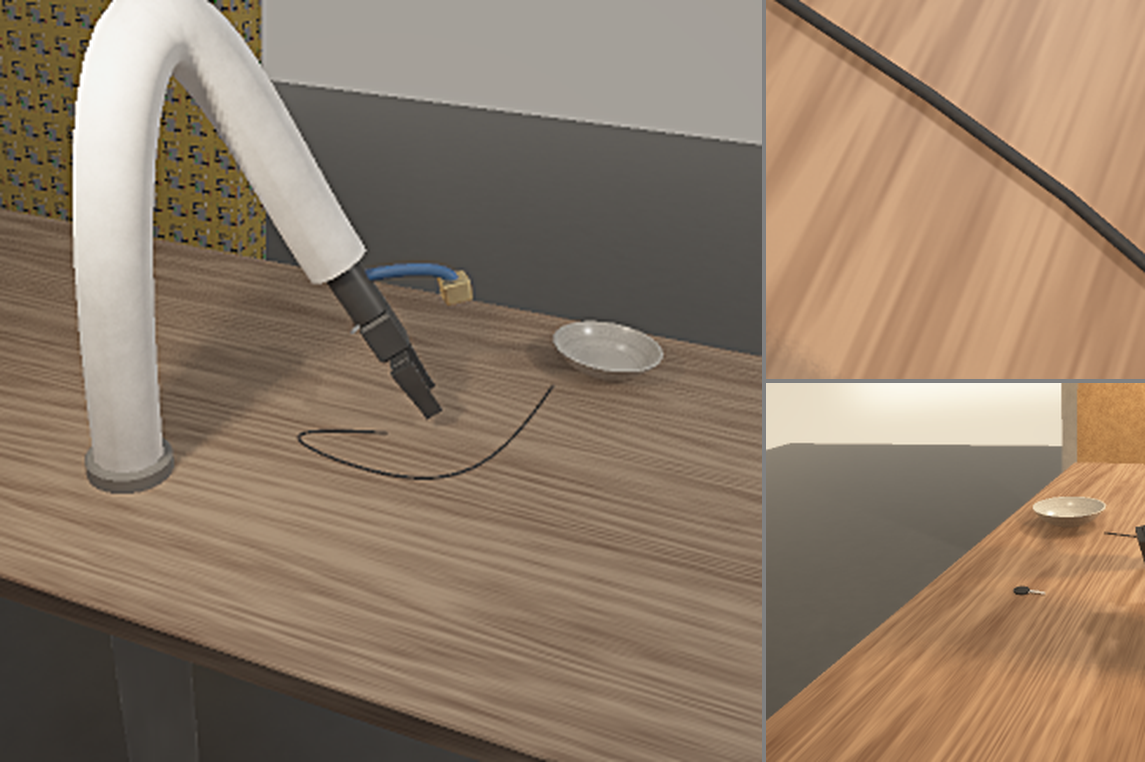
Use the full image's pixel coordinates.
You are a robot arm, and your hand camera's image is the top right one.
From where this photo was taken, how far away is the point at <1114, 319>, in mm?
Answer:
167 millimeters
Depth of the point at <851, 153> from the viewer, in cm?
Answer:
16.2 centimeters
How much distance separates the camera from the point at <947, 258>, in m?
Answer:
0.160 meters
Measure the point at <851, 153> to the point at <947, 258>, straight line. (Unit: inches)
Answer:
1.4 inches
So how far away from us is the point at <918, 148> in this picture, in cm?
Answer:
16.8 centimeters
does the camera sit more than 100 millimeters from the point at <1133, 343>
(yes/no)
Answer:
yes
